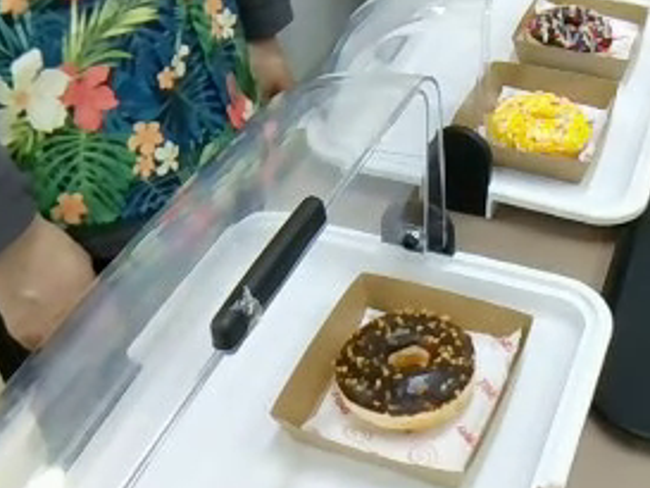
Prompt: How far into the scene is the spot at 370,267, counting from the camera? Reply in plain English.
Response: Approximately 0.642 m.

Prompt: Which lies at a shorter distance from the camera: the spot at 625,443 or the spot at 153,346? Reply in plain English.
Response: It looks like the spot at 153,346 is nearer.

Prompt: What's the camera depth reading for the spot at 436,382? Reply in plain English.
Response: It's 0.541 m away.

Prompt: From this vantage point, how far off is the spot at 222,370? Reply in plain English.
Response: That's 0.595 m.

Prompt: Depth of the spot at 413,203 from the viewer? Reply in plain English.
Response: About 0.619 m.

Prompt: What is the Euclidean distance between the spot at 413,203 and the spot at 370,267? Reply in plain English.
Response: Approximately 0.060 m.

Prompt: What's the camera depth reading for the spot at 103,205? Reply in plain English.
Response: Roughly 0.673 m.

